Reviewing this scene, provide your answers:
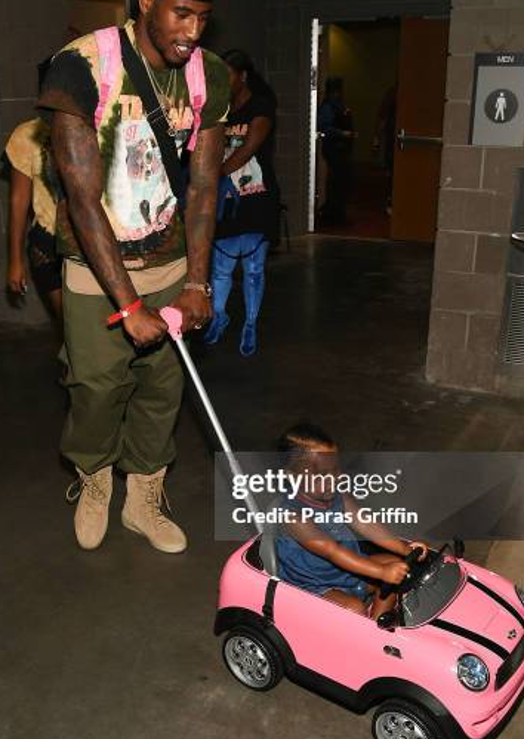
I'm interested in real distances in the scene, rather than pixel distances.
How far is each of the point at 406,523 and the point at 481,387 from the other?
1.60 metres

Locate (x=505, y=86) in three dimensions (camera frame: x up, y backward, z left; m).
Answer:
(1.48, -4.09, -1.27)

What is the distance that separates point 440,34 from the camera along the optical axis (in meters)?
8.26

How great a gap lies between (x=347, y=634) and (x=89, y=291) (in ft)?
4.59

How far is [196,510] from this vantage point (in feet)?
11.1

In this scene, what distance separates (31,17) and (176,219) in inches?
144

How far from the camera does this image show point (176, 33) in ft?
7.65

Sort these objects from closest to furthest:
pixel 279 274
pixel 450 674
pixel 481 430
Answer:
pixel 450 674 → pixel 481 430 → pixel 279 274

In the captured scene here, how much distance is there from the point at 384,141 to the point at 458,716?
1366cm

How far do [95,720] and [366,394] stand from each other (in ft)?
8.86

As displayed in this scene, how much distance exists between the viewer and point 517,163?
4.22 m

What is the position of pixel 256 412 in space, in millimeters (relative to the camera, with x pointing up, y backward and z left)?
(-236, -4365, 28)

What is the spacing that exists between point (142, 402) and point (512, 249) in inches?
96.1

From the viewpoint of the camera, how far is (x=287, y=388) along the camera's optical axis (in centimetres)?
470

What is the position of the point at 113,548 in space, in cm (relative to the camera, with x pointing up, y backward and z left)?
(-70, -312, 58)

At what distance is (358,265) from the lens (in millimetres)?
7937

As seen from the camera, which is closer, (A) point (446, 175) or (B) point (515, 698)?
(B) point (515, 698)

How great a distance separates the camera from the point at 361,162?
16831mm

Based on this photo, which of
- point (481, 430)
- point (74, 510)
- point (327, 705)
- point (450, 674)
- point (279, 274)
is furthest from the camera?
point (279, 274)

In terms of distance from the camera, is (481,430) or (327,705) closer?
(327,705)

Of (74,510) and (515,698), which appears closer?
(515,698)

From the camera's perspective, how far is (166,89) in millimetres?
2566

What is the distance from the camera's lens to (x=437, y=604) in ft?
7.07
